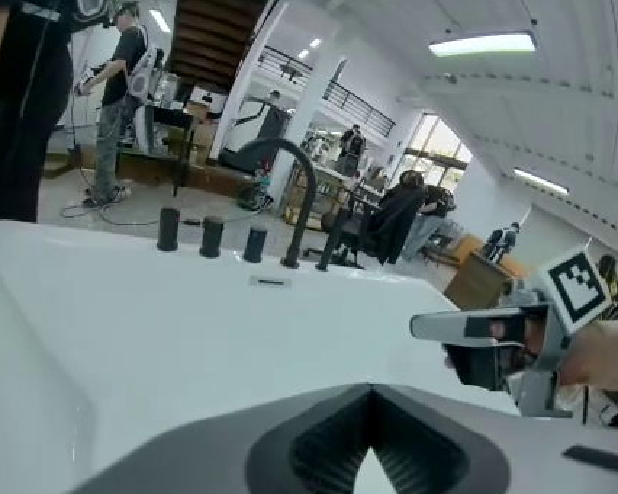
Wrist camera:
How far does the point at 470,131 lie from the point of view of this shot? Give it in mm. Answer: 3268 mm.
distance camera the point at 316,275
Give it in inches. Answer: 23.5 in or so.
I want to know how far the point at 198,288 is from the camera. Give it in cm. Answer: The point at 198,288 sits about 48.2 cm away.
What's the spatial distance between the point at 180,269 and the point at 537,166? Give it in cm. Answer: Estimated: 473.3 cm.
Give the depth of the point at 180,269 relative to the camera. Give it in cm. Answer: It's about 46.0 cm away.
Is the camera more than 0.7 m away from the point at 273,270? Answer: nope
